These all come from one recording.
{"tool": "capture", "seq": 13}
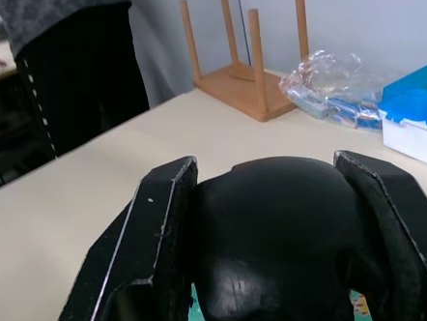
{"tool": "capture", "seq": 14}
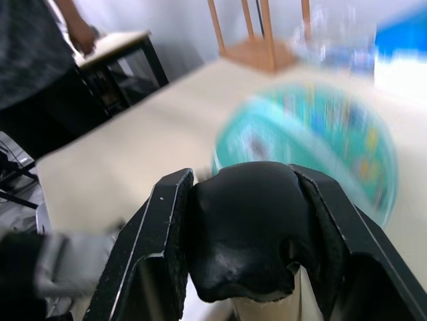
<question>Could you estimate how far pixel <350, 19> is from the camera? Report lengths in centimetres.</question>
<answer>57</answer>
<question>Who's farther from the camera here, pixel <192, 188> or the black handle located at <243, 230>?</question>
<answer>pixel <192, 188></answer>
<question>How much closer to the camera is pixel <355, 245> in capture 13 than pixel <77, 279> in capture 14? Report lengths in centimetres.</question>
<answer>18</answer>
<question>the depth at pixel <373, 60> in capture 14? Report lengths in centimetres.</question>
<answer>49</answer>
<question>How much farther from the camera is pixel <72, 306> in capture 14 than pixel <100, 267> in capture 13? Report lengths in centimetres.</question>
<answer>24</answer>
